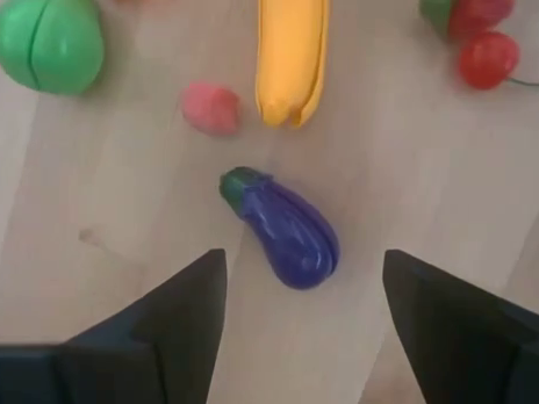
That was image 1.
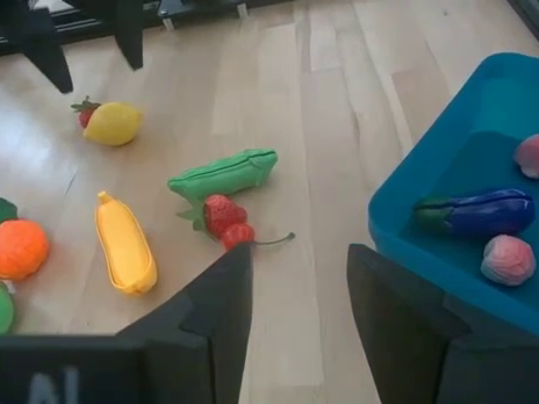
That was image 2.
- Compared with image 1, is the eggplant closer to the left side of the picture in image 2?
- No.
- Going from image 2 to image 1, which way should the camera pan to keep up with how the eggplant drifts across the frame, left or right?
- Left.
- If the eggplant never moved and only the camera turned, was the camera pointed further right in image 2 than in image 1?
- No.
